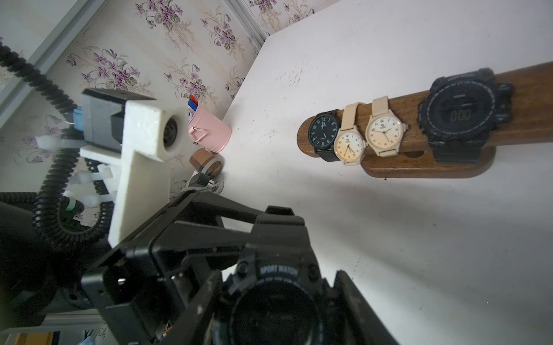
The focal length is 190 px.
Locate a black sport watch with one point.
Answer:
(278, 310)

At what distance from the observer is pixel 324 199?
29.6cm

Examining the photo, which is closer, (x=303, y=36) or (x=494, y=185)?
(x=494, y=185)

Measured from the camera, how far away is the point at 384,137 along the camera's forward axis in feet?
0.61

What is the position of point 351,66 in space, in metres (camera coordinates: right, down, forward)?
(0.146, -0.194, 0.385)

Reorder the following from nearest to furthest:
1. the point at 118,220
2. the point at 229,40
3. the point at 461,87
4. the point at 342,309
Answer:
1. the point at 342,309
2. the point at 118,220
3. the point at 461,87
4. the point at 229,40

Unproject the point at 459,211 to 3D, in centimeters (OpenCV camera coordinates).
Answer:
(18.3, 3.8, 19.5)

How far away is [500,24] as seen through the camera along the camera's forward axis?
9.77 inches

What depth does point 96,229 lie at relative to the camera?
136 millimetres

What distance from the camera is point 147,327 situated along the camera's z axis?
0.11 metres

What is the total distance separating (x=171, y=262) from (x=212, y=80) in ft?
2.30

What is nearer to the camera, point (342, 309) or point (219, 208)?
point (342, 309)

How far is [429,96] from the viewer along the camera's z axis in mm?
160

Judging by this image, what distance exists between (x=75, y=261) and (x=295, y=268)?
0.16m

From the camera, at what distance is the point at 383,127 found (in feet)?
0.61

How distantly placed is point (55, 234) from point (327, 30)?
1.971ft

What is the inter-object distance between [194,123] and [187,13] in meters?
0.38

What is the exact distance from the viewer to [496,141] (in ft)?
0.48
